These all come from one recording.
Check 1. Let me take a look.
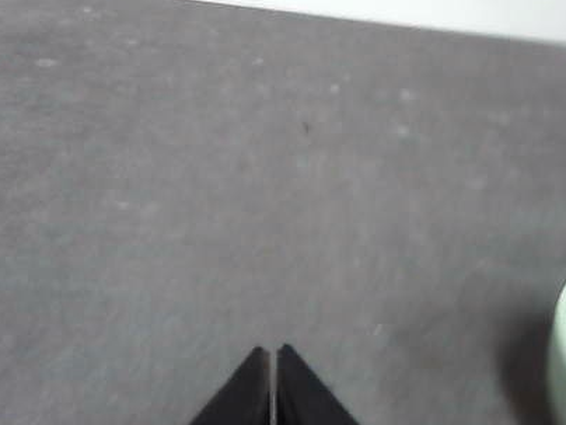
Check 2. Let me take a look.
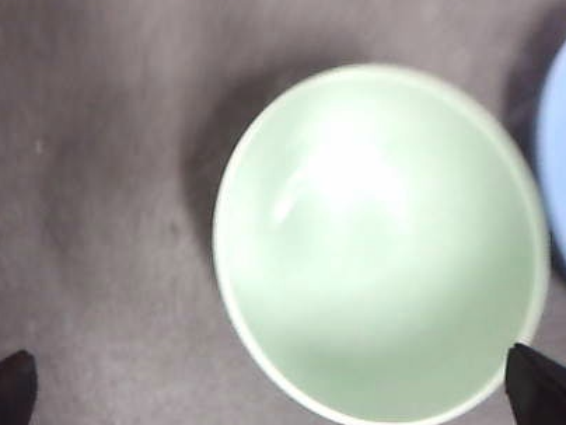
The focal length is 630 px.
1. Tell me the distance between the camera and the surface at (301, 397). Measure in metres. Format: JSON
{"answer_m": 0.22}
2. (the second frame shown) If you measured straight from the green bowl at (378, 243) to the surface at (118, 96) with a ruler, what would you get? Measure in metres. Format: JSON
{"answer_m": 0.13}
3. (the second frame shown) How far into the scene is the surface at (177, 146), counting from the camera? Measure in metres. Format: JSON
{"answer_m": 0.27}
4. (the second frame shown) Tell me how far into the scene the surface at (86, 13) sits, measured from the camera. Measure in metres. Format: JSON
{"answer_m": 0.27}
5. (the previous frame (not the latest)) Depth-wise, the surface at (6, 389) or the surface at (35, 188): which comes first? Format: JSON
{"answer": "surface at (6, 389)"}
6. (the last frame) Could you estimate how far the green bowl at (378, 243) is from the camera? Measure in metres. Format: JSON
{"answer_m": 0.29}
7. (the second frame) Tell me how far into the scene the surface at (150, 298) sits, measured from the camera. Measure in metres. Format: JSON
{"answer_m": 0.26}
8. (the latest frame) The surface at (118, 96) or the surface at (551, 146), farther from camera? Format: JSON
{"answer": "surface at (551, 146)"}
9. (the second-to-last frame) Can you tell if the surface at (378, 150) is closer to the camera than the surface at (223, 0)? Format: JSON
{"answer": true}
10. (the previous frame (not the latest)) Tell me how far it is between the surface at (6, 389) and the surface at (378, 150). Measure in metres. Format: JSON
{"answer_m": 0.30}
